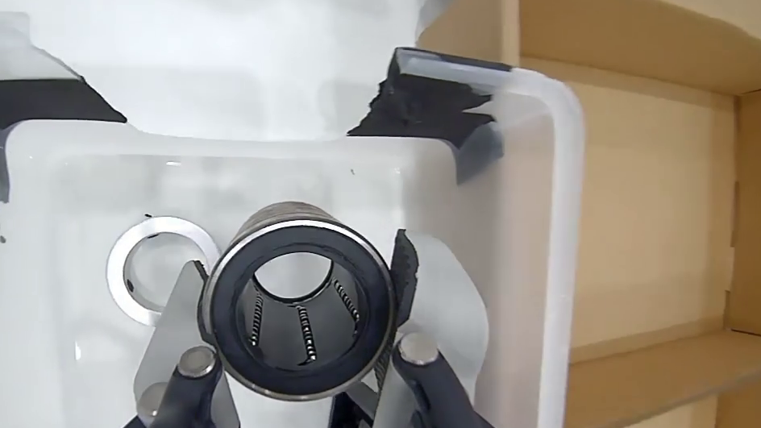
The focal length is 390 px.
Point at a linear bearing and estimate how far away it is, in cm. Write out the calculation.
Location: (307, 382)
Opposite edges: (244, 386), (356, 231)
Size in the image = sqrt((356 - 244)^2 + (386 - 231)^2) = 191 px
True size: about 5.1 cm
Distance from the camera = focal length * true size / size in the image = 390 * 5.1 / 191 = 10.4 cm
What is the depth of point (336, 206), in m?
0.205
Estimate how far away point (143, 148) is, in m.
0.177
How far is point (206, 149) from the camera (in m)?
0.184
